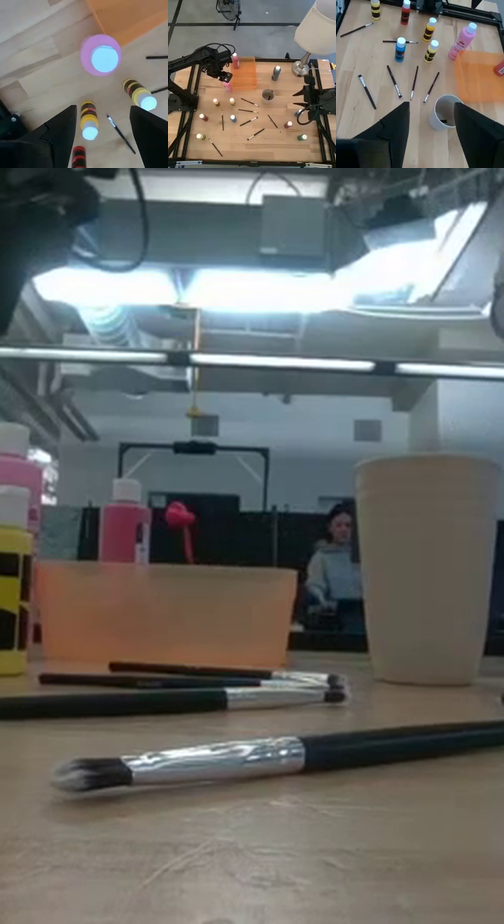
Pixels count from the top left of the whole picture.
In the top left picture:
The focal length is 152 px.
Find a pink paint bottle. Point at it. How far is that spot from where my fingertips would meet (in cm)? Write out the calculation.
Where the fingertips would meet: at (103, 111), depth ≈ 11.0 cm
Pink paint bottle: at (100, 55), depth ≈ 15.2 cm
Ahead = object depth − fingertip depth = 15.2 − 11.0 = 4.2 cm
Right of the fingertips ≈ 0.1 cm
Down from the fingertips ≈ -4.9 cm
Straight-line distance = √(ahead² + right² + down²) = √(4.2² + 0.1² + (-4.9)²) = 6.5 cm
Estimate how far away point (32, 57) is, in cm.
30.7
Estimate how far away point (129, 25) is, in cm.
29.8
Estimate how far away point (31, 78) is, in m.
0.320
